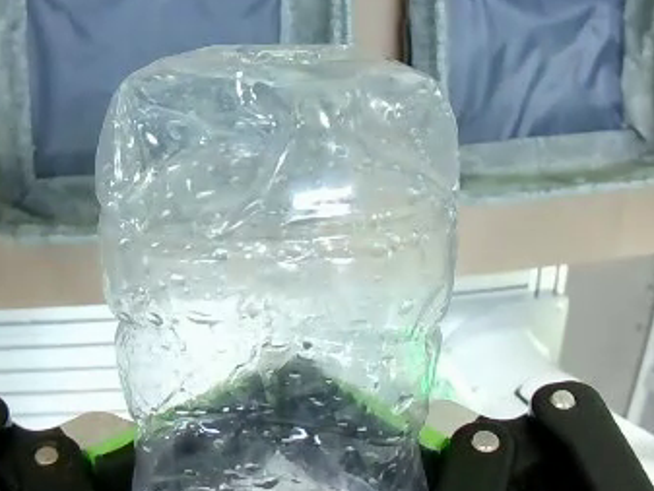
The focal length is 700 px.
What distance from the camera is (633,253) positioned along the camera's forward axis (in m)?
0.759

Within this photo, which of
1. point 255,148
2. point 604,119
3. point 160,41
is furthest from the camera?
point 604,119

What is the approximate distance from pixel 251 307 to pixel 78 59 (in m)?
0.475

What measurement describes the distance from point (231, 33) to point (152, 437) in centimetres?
48.9

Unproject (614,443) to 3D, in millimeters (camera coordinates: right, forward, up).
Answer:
(49, 110, -34)

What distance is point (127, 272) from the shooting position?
115 mm

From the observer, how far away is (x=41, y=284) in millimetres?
579

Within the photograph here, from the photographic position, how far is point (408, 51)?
592 mm

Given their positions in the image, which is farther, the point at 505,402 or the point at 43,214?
the point at 505,402

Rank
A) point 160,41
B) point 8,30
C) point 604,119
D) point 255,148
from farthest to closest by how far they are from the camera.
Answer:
point 604,119
point 160,41
point 8,30
point 255,148

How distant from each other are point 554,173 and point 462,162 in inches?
3.65

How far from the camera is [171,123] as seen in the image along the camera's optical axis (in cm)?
11.3

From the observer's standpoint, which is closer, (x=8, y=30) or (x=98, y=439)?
(x=98, y=439)

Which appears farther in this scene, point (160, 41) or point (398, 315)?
point (160, 41)

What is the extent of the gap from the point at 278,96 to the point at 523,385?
27.81 inches

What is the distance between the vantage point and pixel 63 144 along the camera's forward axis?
540mm

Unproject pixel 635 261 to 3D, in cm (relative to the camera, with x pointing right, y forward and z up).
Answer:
(88.9, 190.2, -6.0)

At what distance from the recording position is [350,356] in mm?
116

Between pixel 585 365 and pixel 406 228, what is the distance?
202.1 centimetres

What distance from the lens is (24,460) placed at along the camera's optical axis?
0.102m

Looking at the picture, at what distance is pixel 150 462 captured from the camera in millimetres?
110

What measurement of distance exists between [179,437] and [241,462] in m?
0.011

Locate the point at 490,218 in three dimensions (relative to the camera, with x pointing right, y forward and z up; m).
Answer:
(0.162, 0.685, 0.025)
